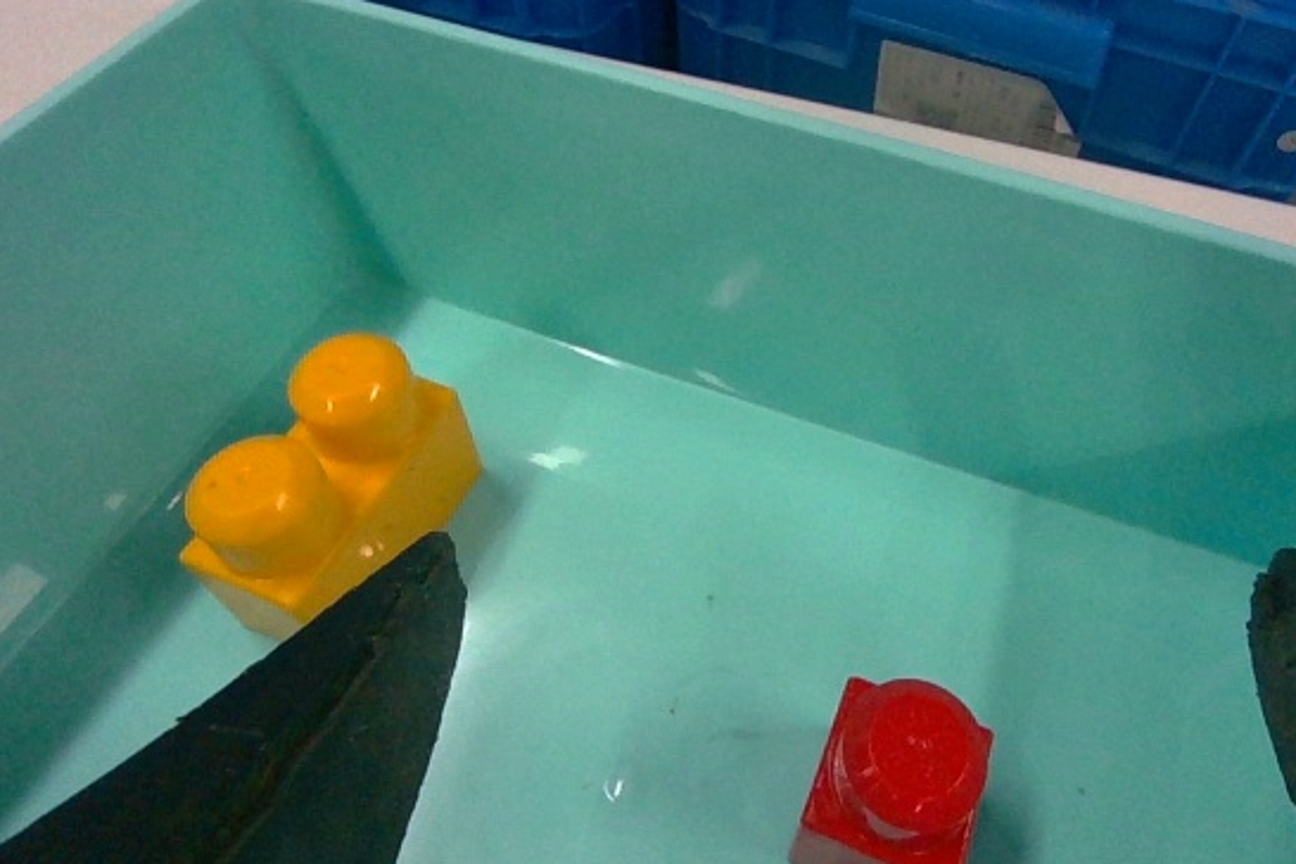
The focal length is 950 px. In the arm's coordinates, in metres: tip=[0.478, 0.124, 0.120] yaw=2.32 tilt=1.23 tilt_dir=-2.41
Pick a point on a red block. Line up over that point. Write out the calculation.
Red block: pixel (896, 784)
Going straight down, the gripper lands at: (797, 829)
Offset right in the picture ~ 0.016 m
Offset up in the picture ~ 0.003 m
Picture right, in the arm's axes = (cos(yaw), sin(yaw)) = (cos(2.32), sin(2.32)) = (-0.681, 0.732)
Picture up, in the arm's axes = (-sin(yaw), cos(yaw)) = (-0.732, -0.681)
Move = offset right * picture right + offset up * picture up = 0.016 * (-0.681, 0.732) + 0.003 * (-0.732, -0.681) = (-0.013, 0.010) m
Goal = tip + move = (0.478, 0.124) + (-0.013, 0.010) = (0.465, 0.134) m
Distance to move = sqrt((-0.013)**2 + 0.010**2) = 0.016 m
Lined up to begin with (within 0.02 m)? 0.016 < 0.02, so yes
